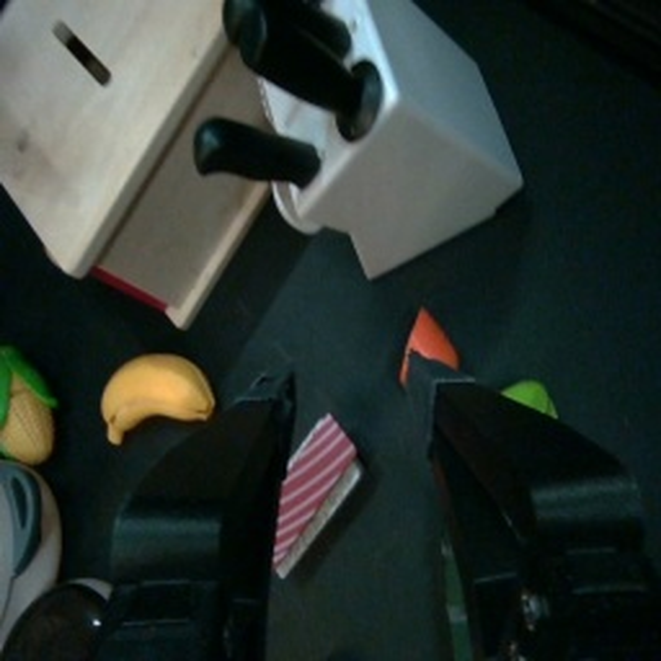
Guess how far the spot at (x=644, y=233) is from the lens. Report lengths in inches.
About 9.4 in.
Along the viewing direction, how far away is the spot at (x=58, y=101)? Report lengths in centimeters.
It's 23.7 cm away.
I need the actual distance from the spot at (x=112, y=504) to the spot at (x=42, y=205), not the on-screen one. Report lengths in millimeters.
Best guess: 172 mm.
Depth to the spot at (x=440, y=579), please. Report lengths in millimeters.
Maybe 236 mm.
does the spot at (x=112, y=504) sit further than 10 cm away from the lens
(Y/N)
Y
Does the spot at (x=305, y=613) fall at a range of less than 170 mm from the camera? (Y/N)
N
